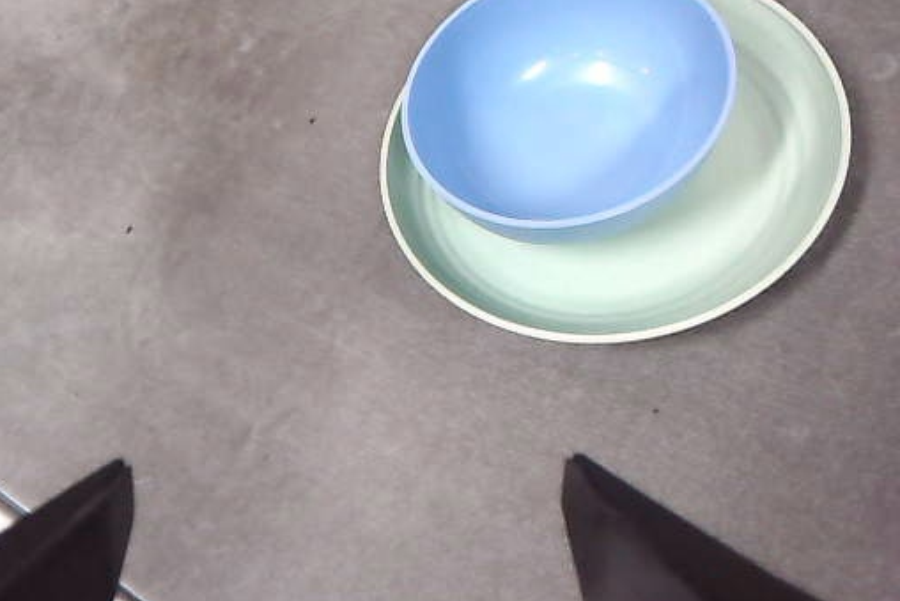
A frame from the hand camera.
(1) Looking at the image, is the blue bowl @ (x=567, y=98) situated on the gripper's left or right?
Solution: right
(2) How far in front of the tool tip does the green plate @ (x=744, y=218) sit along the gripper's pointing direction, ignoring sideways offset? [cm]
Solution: approximately 22.8 centimeters
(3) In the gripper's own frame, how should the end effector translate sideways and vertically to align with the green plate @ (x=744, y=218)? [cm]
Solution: 17.0 centimeters right; 2.3 centimeters down
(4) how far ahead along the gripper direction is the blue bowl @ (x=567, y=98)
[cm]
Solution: approximately 30.5 centimeters
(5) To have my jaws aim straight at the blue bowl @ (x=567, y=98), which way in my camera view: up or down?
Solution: up
